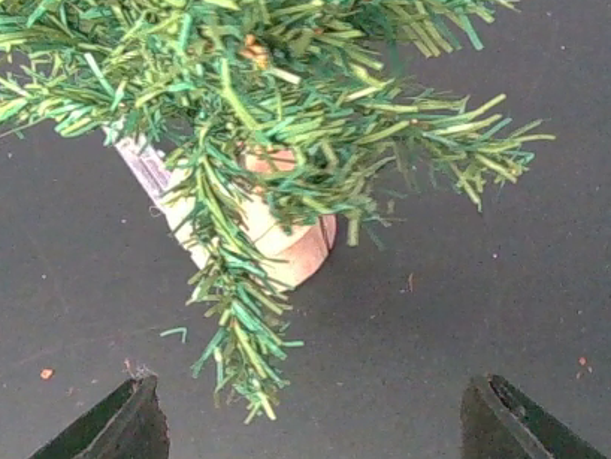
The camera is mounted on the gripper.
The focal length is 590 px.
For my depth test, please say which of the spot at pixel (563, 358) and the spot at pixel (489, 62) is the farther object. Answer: the spot at pixel (489, 62)
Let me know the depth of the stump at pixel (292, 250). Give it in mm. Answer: approximately 328 mm
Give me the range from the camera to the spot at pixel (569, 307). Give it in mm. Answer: approximately 325 mm
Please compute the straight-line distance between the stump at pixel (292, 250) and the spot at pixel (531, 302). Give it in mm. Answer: approximately 137 mm
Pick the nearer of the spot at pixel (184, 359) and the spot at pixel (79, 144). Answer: the spot at pixel (184, 359)
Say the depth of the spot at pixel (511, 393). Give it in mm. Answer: approximately 83 mm
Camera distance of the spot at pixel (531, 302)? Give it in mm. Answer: approximately 330 mm
